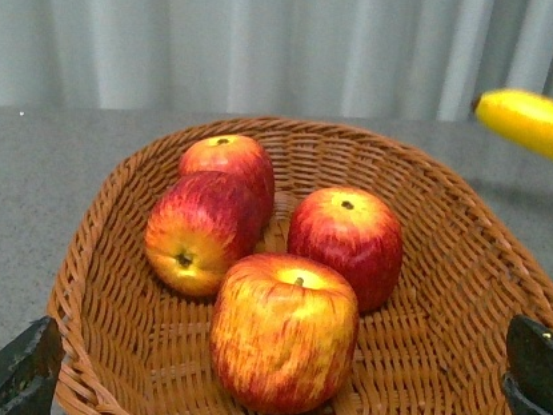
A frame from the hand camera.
Is the spot at pixel (289, 366) further back in the scene than the spot at pixel (129, 164)? Return a boolean. false
I'd like to know which is nearer the camera: the spot at pixel (540, 16) or the spot at pixel (436, 328). spot at pixel (436, 328)
What distance separates the spot at pixel (540, 270) from the camera in cm? Leave out the unit. 28.2
For this image, determine the depth of the spot at pixel (324, 291). (in cm) Leave out the unit. 23.5
distance from camera to the spot at pixel (519, 39) in cm? Leave out the unit. 65.4
Based on this photo, what's the distance between the spot at pixel (324, 291) and the spot at pixel (540, 270) in cm? Leave out the unit. 12.2
